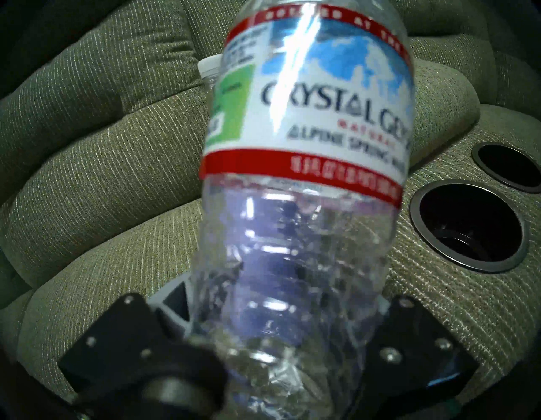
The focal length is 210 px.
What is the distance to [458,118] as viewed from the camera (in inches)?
7.90

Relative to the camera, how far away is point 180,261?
0.246m

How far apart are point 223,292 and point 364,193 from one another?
0.053m

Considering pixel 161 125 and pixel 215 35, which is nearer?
pixel 161 125

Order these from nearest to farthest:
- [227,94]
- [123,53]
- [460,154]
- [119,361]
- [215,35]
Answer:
[119,361] → [227,94] → [460,154] → [123,53] → [215,35]

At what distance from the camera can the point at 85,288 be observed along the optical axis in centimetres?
25.5

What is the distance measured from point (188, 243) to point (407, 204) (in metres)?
0.261

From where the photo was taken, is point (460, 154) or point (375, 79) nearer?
point (375, 79)

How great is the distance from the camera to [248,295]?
0.193 ft

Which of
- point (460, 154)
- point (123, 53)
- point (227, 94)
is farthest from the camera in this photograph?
point (123, 53)

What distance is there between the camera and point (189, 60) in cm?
34.7

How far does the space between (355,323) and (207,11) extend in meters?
0.609

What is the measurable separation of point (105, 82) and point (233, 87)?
383 mm

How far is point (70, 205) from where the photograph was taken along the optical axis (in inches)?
12.07

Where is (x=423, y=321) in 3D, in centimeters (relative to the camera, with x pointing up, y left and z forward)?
(-3.9, -5.3, 6.1)

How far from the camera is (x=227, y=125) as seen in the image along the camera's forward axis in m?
0.069

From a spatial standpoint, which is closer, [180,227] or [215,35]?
[180,227]

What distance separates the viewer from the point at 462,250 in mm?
160

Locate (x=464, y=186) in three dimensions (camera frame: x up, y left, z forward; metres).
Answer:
(0.021, -0.188, 0.168)

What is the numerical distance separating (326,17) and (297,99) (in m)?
0.033

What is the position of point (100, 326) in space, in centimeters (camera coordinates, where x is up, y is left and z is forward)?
(-3.9, 5.6, 5.7)

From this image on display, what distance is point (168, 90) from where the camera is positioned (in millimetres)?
329

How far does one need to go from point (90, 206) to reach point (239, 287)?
0.401 metres
